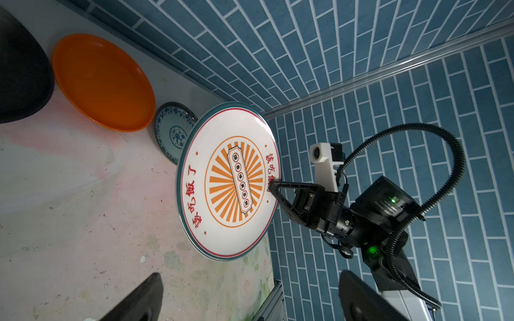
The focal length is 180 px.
Operator: Which way should the wrist camera pan, left or right, to push the round teal-patterned plate at [175, 119] out of the image soonest?
Robot: right
Operator: After a pan to centre the orange plate at [102, 80] that stops halfway, on which side of centre does the orange plate at [102, 80] remain, right or left?
Robot: left
